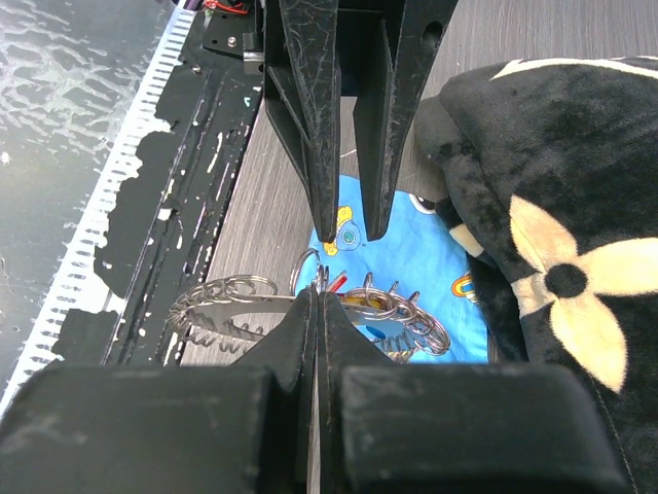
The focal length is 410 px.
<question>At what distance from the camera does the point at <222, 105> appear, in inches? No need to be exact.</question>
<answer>17 inches.</answer>
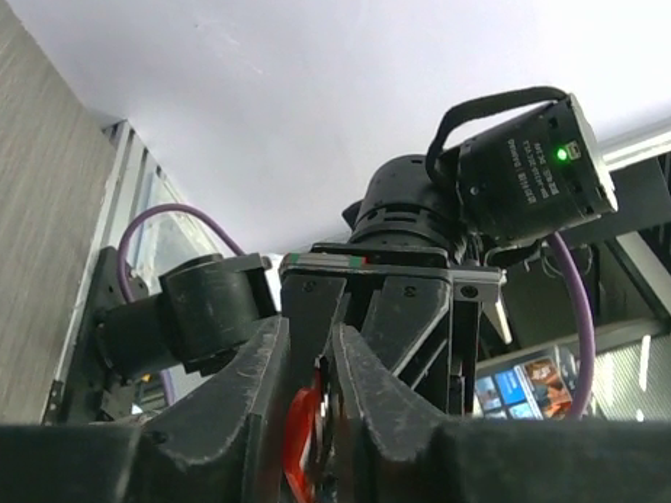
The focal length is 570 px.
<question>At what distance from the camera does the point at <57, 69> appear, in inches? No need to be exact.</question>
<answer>24 inches.</answer>
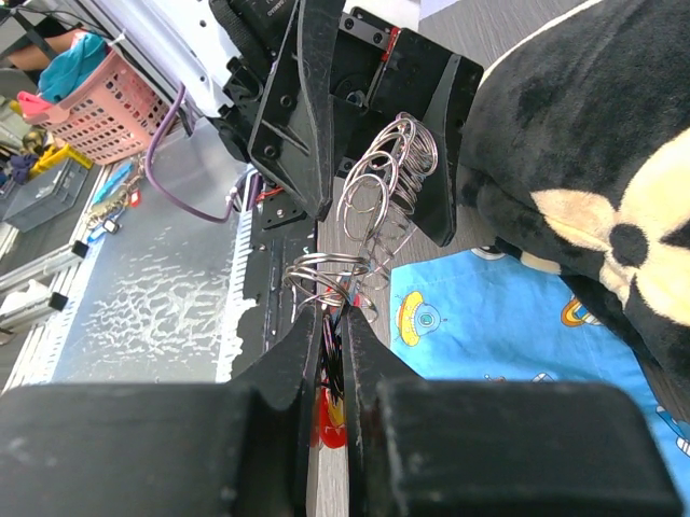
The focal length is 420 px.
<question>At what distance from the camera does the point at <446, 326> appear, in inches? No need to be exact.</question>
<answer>15 inches.</answer>
